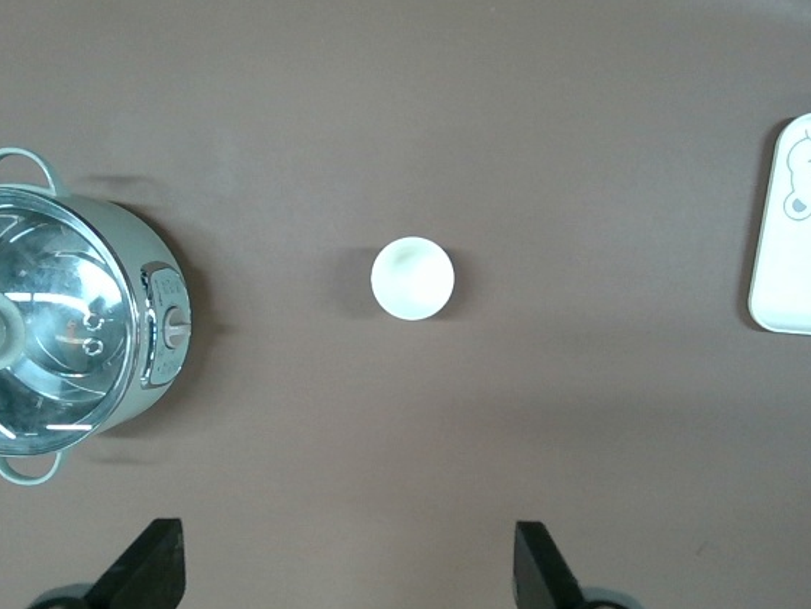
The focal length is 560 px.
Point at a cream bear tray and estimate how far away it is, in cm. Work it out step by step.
Position in the image: (795, 293)
Endpoints: (795, 121), (795, 332)
Span in the image = 332 - 121 = 211 px
Physical span ≈ 21.5 cm
Depth = focal length × physical span / span in the image = 560 × 21.5 / 211 = 57.1 cm
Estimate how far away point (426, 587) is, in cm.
65.6
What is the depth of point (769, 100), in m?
0.566
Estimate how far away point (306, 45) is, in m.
0.582
